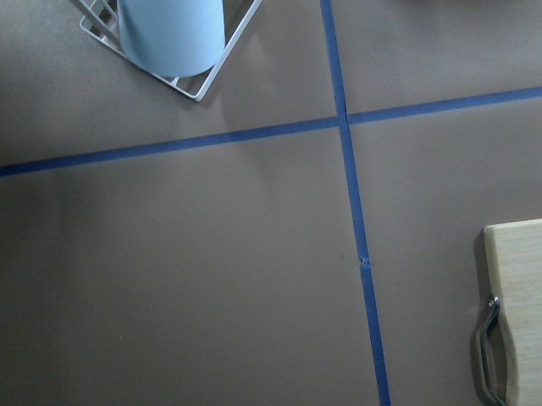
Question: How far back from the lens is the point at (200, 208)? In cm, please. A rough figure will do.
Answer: 36

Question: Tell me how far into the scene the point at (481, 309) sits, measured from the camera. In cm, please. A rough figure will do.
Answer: 35

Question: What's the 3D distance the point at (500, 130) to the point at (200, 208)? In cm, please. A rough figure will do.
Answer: 28

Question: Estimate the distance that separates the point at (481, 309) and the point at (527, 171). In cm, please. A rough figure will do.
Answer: 13

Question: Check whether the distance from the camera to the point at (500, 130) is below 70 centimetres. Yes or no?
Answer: Yes

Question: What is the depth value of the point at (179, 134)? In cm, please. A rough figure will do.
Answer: 37

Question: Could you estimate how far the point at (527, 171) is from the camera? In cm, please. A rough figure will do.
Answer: 36

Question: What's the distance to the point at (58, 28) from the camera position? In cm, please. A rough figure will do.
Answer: 37

